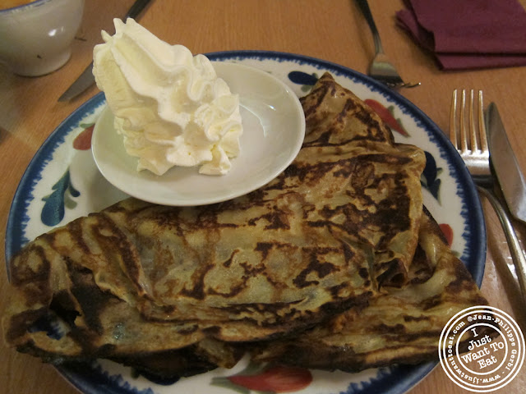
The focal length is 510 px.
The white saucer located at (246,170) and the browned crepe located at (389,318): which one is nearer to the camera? the browned crepe
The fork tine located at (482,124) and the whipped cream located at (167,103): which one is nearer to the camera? the whipped cream
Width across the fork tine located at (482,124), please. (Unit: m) roughly 0.004 metres
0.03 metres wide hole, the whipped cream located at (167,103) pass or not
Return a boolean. false
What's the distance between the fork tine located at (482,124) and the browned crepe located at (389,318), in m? roughly 0.174 metres
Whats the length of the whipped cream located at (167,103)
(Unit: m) roughly 0.097 metres
